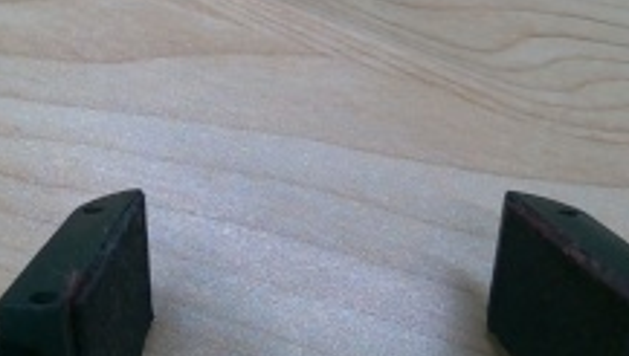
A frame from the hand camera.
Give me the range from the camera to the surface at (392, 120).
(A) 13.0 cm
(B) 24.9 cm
A
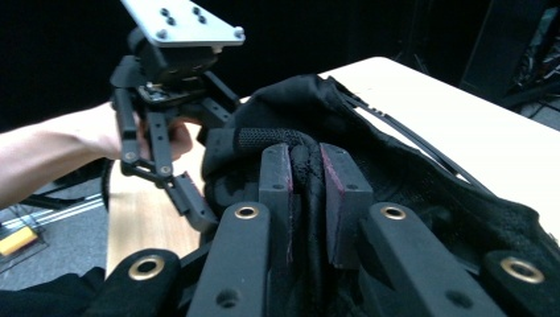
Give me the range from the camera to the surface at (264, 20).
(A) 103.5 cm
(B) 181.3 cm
A
